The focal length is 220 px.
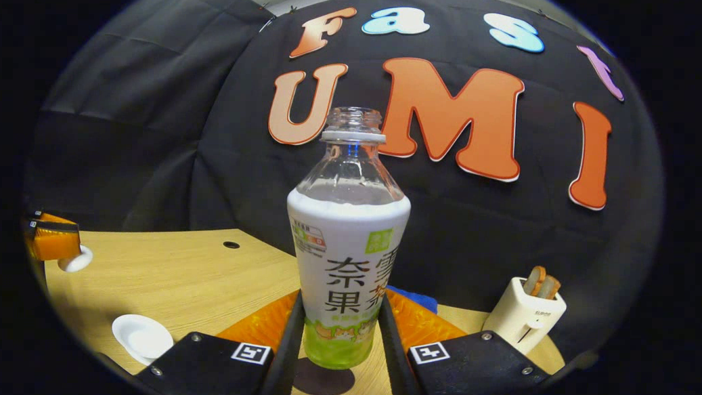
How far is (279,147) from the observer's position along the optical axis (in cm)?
65.9

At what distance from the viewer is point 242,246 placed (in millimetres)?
617

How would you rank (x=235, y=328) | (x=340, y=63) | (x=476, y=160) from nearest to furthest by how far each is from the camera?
(x=235, y=328)
(x=476, y=160)
(x=340, y=63)

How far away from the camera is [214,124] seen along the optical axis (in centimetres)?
78.9

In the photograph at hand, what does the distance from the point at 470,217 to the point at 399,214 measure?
435mm

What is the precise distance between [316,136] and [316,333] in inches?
23.00

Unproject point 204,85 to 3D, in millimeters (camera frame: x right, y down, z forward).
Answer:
(-649, -578, 690)

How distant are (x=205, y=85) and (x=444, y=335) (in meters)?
1.136

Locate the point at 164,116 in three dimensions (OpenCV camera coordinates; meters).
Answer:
(-0.732, -0.369, 0.565)

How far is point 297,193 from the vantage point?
0.089 metres

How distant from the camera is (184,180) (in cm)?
69.0

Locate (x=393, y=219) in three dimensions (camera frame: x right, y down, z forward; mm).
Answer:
(17, 10, 83)

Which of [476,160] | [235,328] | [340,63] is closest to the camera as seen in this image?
[235,328]

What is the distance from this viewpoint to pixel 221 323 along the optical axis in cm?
25.7

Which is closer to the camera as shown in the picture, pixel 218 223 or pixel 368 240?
pixel 368 240

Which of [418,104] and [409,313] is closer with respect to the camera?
[409,313]

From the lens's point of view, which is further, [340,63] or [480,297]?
[340,63]

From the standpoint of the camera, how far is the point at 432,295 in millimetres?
478

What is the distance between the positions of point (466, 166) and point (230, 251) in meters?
0.677

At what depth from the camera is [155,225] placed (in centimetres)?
60.5

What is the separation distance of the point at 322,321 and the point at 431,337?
60 millimetres

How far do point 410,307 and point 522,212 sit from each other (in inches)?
17.54

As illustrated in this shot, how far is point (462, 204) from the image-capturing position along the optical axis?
446 millimetres
